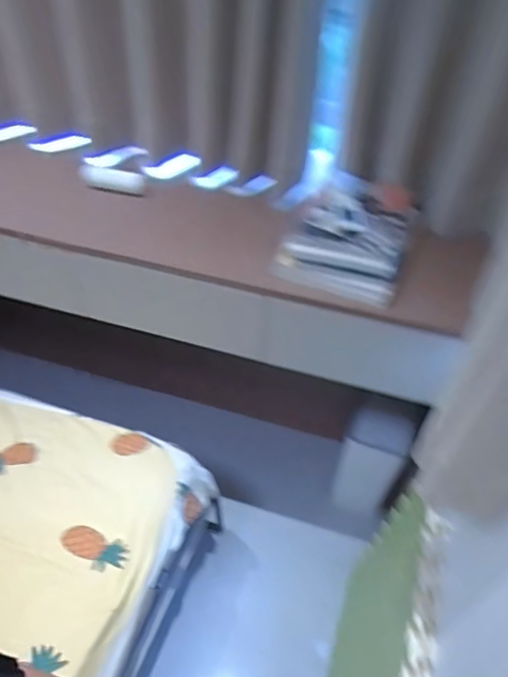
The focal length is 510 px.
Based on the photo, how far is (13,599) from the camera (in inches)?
34.28

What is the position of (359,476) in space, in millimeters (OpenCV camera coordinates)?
(354, 478, 1653)

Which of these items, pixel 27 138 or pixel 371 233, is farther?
pixel 27 138

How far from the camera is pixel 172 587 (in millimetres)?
1145

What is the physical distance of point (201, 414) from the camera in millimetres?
1857

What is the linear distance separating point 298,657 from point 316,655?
0.064m

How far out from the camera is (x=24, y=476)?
110.3cm

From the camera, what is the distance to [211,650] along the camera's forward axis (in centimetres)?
139.0

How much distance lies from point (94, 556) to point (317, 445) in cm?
93.6

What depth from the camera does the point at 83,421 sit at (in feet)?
4.002

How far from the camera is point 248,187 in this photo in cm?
128.6

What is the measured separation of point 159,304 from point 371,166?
1.973ft

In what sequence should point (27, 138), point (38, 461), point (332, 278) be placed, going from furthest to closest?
1. point (27, 138)
2. point (38, 461)
3. point (332, 278)

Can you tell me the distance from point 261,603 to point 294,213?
111.8 centimetres

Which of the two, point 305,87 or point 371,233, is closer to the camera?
point 371,233

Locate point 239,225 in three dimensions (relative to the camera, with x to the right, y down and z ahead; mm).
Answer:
(-35, -233, 1301)

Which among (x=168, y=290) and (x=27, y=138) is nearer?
(x=168, y=290)

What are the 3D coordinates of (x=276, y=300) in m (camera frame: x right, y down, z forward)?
(0.042, -0.052, 1.018)

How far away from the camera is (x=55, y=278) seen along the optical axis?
45.36 inches

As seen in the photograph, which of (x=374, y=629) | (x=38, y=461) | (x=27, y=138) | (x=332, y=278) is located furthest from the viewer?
(x=27, y=138)

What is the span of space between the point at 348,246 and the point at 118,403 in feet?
3.863

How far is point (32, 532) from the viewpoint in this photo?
3.276ft

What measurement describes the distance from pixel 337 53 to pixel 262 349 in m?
0.620
